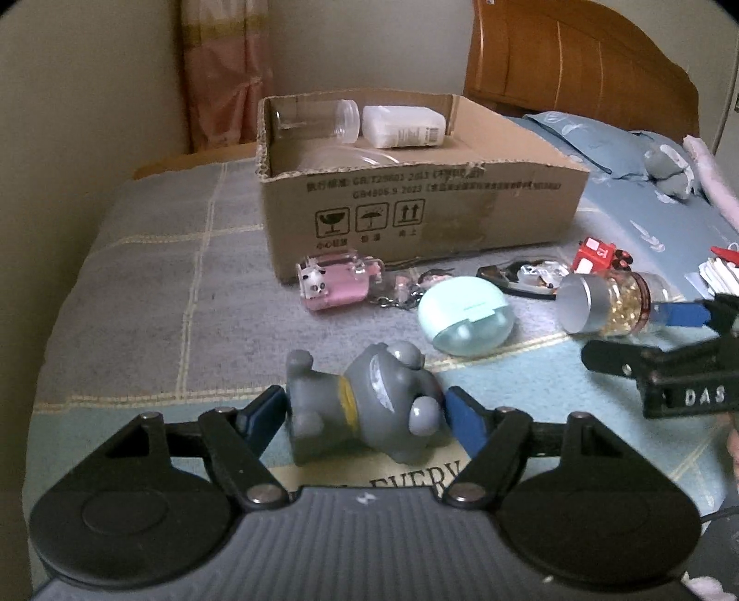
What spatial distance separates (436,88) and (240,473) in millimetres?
1375

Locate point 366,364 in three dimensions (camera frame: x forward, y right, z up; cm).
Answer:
(13.9, 0.0, -2.2)

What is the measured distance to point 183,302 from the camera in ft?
0.679

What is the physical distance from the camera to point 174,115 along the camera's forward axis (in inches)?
25.13

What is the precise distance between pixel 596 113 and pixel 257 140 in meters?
1.499

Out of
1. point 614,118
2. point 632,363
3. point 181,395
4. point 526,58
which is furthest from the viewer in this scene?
point 614,118

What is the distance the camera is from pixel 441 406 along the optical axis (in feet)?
0.446

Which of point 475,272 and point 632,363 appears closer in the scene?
point 632,363

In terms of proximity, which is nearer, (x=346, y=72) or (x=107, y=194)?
(x=107, y=194)

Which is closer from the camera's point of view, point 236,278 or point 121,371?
point 121,371

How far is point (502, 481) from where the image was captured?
0.062 meters

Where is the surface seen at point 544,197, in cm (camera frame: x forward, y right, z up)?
(22.7, 13.5, 8.6)

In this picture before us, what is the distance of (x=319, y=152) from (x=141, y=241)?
203 mm

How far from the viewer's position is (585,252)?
9.00 inches

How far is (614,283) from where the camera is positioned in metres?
0.180

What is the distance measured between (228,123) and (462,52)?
894mm

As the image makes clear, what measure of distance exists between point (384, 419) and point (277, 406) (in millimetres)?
41

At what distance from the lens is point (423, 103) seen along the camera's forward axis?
37.9cm

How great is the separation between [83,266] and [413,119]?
367 millimetres

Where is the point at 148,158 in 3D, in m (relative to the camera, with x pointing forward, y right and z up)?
(0.507, -0.408, 0.286)

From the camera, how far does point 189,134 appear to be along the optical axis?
30.28 inches

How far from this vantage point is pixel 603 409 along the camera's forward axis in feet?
0.546

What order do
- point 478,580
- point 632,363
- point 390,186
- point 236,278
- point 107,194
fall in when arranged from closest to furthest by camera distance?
point 478,580 < point 632,363 < point 390,186 < point 236,278 < point 107,194
